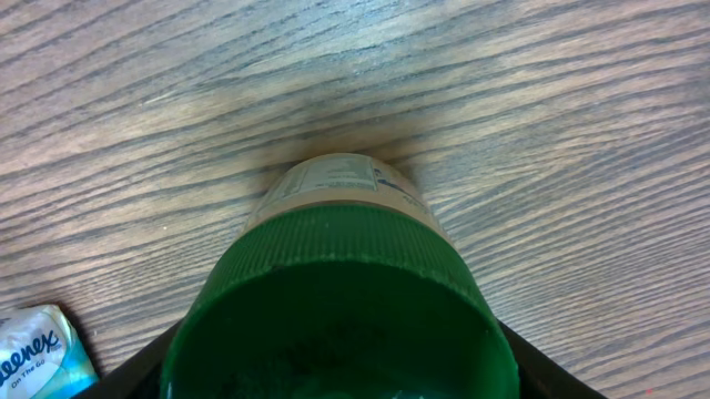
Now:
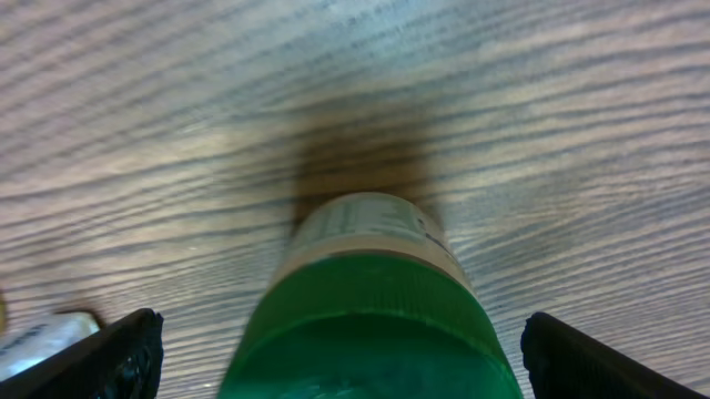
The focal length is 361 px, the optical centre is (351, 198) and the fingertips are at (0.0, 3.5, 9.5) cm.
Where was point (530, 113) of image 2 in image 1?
[501, 65]
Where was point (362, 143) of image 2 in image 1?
[333, 105]
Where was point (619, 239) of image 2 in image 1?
[596, 191]
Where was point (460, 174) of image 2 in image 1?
[435, 133]
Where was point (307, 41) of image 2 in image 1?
[271, 2]
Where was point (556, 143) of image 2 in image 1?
[528, 95]
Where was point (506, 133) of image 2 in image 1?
[478, 87]
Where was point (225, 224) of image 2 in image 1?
[198, 200]
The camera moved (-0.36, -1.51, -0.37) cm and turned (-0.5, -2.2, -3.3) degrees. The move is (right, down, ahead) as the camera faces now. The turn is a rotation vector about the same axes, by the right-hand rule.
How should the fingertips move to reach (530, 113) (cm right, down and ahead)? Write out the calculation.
Same point in image 1: (501, 65)
Lens distortion: small
Without the rotation = (501, 65) rotated by (0.5, 2.2, 3.3) degrees = (526, 69)
Shift in y = 69 - 113 = -44 px
Pixels from centre = 69 - 198 = -129 px
Depth = (focal length * move down - pixels from centre * move ahead) / shift = (361 * (-1.51) - (-129) * (-0.37)) / (-44) = (-545.11 - 47.73) / (-44) = -592.84 / (-44) = 13.5 cm
Right of the camera = (x - centre x) * depth / focal length = (530 - 351) * 13.5 / 361 = 6.7 cm
Down from the camera = (y - centre y) * depth / focal length = (113 - 198) * 13.5 / 361 = -3.2 cm
Offset = (right, down, depth) - fingertips = (6.7, -3.2, 13.5) - (0.0, 3.5, 9.5) = (6.7, -6.7, 4.0) cm
Between the fingers? no
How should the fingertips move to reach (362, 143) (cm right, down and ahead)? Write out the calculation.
Same point in image 1: (333, 105)
Lens distortion: small
Without the rotation = (333, 105) rotated by (0.5, 2.2, 3.3) degrees = (352, 101)
Shift in y = 101 - 143 = -42 px
Pixels from centre = 101 - 198 = -97 px
Depth = (focal length * move down - pixels from centre * move ahead) / shift = (361 * (-1.51) - (-97) * (-0.37)) / (-42) = (-545.11 - 35.89) / (-42) = -581 / (-42) = 13.8 cm
Right of the camera = (x - centre x) * depth / focal length = (362 - 351) * 13.8 / 361 = 0.4 cm
Down from the camera = (y - centre y) * depth / focal length = (143 - 198) * 13.8 / 361 = -2.1 cm
Offset = (right, down, depth) - fingertips = (0.4, -2.1, 13.8) - (0.0, 3.5, 9.5) = (0.4, -5.6, 4.3) cm
Between the fingers? no
